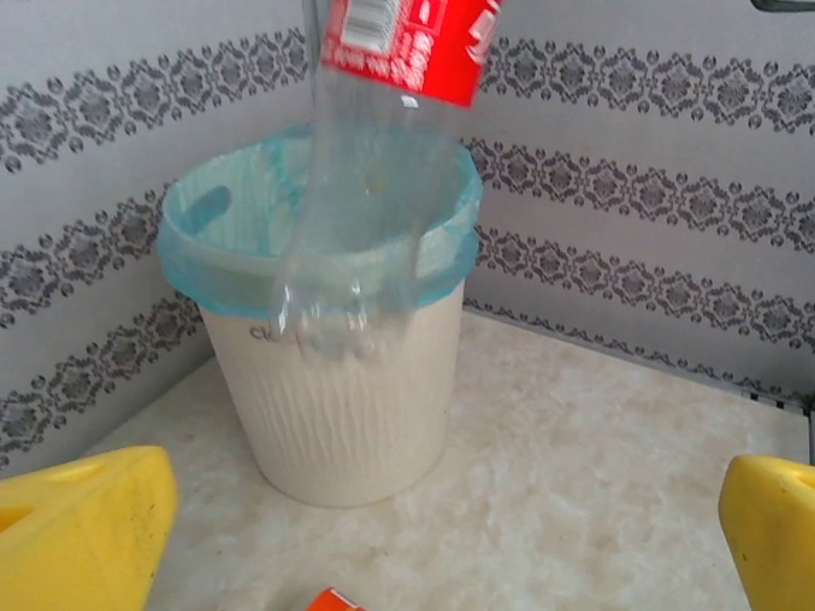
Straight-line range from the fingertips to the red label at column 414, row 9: 15.9cm.
